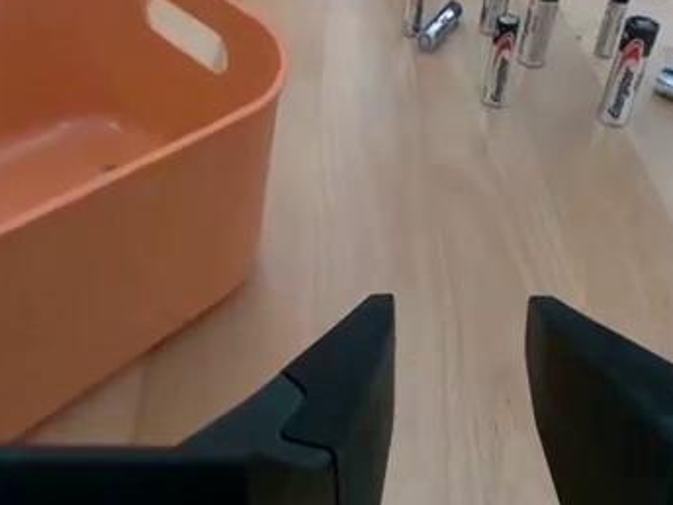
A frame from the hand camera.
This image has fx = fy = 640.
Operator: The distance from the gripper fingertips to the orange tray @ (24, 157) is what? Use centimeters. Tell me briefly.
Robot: Estimated at 21 centimeters.
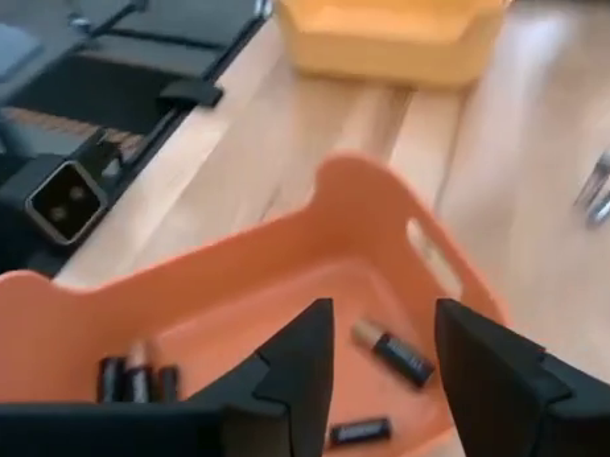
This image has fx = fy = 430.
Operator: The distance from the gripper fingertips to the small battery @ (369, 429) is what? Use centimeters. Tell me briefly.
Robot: Estimated at 12 centimeters.
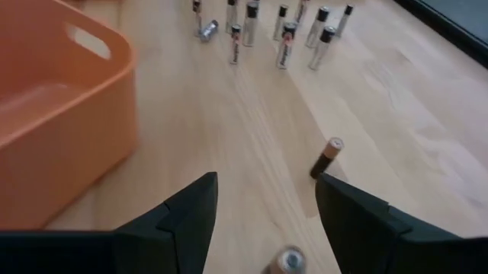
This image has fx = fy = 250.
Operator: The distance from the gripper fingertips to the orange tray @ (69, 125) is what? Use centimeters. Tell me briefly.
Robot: Estimated at 10 centimeters.
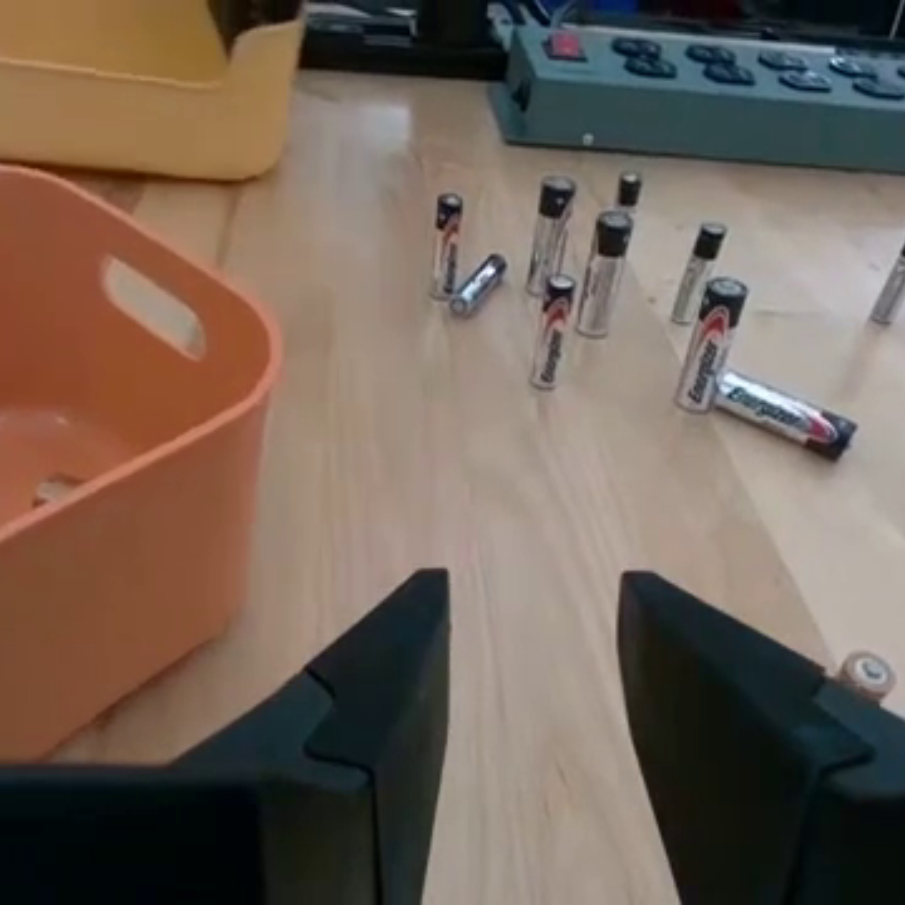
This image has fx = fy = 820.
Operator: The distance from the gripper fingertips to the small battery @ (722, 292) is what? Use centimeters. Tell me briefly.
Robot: Estimated at 20 centimeters.
